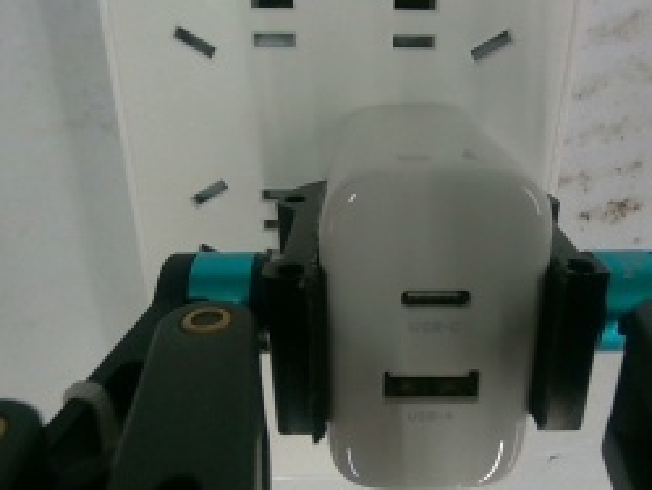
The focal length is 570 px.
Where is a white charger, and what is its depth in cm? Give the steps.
Position in the image: (438, 210)
Endpoints: (328, 296), (540, 296)
Size in pixels = 540 - 328 = 212 px
True size ≈ 2.5 cm
Distance = focal length · true size / size in pixels = 570 · 2.5 / 212 = 6.7 cm
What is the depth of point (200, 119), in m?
0.108
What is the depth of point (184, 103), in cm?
10.7
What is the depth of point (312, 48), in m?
0.103
